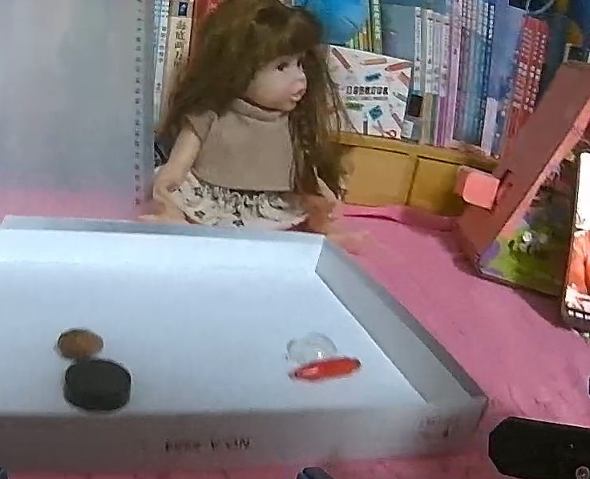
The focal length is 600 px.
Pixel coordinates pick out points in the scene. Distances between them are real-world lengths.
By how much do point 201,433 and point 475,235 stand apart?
1.508 ft

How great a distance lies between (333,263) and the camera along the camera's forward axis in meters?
0.473

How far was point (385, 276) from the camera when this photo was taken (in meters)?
0.540

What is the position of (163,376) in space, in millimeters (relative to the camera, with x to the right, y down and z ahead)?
(-70, 73, 309)

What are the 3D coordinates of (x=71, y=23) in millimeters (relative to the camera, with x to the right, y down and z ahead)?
(-192, -204, 496)

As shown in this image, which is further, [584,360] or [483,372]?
[584,360]

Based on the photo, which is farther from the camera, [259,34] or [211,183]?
[211,183]

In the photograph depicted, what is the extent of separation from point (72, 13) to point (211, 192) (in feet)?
0.709

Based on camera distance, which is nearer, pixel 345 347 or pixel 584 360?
pixel 345 347

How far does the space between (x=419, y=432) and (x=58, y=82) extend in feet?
1.354

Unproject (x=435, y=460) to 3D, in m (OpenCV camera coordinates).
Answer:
(0.079, 0.113, 0.298)

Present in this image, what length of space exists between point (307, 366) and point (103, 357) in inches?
4.55

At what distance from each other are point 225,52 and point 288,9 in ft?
0.249

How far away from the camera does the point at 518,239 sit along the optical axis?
59.2 centimetres

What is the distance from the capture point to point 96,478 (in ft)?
0.740

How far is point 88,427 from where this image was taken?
21.7cm

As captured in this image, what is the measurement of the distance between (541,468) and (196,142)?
17.49 inches

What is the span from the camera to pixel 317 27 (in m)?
0.538

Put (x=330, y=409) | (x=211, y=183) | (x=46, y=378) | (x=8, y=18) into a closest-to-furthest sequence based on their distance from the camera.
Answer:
(x=330, y=409)
(x=46, y=378)
(x=8, y=18)
(x=211, y=183)

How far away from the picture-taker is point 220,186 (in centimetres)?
56.1

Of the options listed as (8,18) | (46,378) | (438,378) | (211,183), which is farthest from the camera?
(211,183)

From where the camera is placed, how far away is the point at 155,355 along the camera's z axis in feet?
1.069

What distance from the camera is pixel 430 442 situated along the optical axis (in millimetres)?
292
